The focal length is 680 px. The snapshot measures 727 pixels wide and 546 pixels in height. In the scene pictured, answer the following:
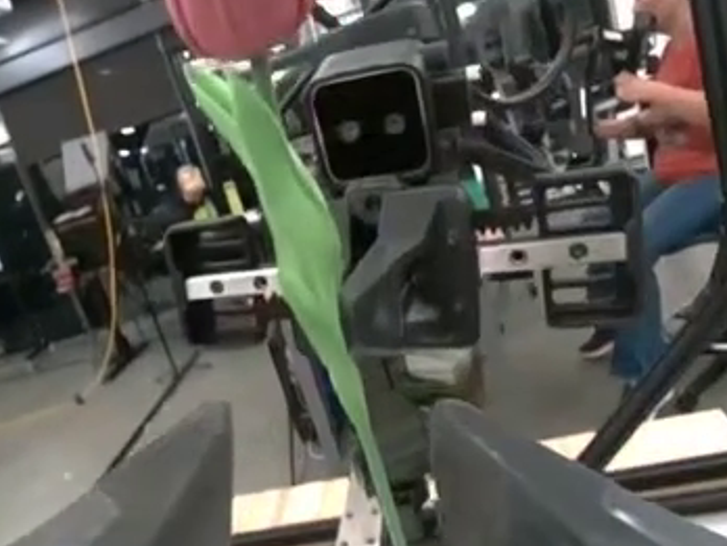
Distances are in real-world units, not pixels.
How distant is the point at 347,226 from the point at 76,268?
14.743ft

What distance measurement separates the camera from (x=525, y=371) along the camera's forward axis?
2955mm

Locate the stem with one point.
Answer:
(360, 419)

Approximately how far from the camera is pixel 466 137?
11.58 inches

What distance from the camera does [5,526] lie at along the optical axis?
2834mm

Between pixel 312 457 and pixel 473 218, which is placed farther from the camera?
pixel 312 457

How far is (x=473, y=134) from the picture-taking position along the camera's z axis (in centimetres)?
29.5

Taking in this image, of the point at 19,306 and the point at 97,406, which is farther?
the point at 19,306

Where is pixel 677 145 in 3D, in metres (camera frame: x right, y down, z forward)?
(0.953, -0.387, 2.251)

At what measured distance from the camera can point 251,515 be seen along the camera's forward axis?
86.4 cm

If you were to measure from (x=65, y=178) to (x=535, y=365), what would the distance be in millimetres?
3468

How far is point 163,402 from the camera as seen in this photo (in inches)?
148.18

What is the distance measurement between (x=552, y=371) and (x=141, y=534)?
2.963 meters

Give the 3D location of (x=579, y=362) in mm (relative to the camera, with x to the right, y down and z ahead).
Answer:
(871, 373, 2894)

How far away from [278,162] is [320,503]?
2.460ft

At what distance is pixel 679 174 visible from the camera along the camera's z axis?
227.7 centimetres

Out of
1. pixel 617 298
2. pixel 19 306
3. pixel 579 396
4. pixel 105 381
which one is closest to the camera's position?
pixel 617 298

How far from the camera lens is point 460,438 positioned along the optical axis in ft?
0.304
